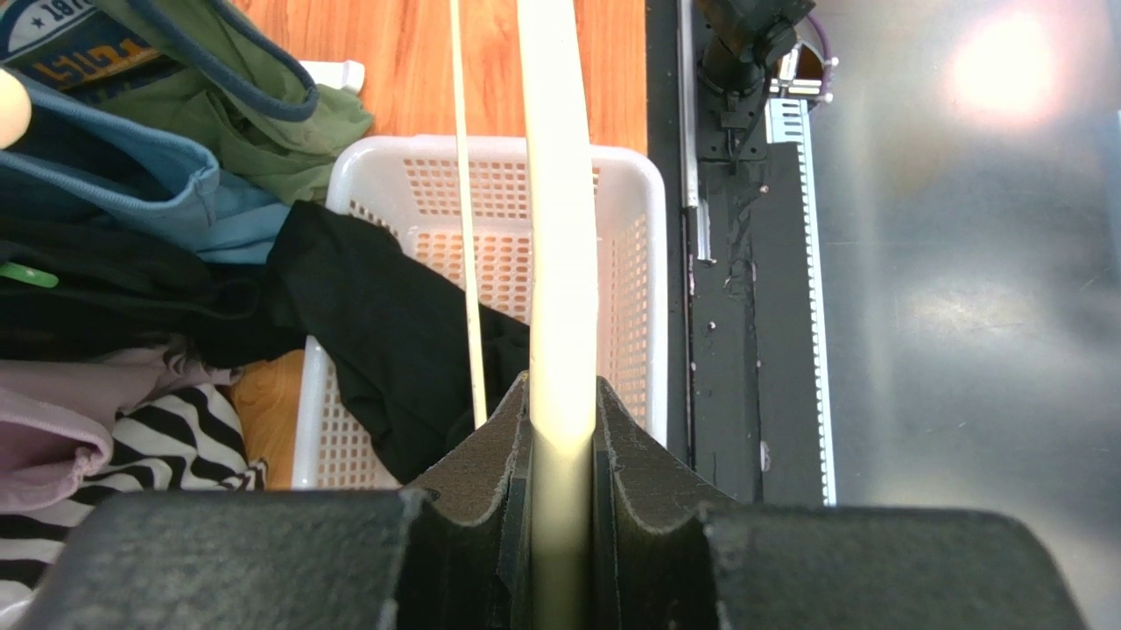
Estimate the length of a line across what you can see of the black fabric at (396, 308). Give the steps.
Real span ≈ 10.9 cm
Edges: (332, 358), (440, 275)
Span in pixels = √((440 - 332)² + (358 - 275)²) = 136 px
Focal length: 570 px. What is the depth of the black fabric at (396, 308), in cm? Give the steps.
Depth = focal length · real span / span in pixels = 570 · 10.9 / 136 = 45.7 cm
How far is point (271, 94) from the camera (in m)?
0.420
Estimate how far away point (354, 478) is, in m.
0.458
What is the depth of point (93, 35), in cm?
42.7
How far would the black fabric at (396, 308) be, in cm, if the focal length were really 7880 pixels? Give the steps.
Depth = focal length · real span / span in pixels = 7880 · 10.9 / 136 = 631.6 cm
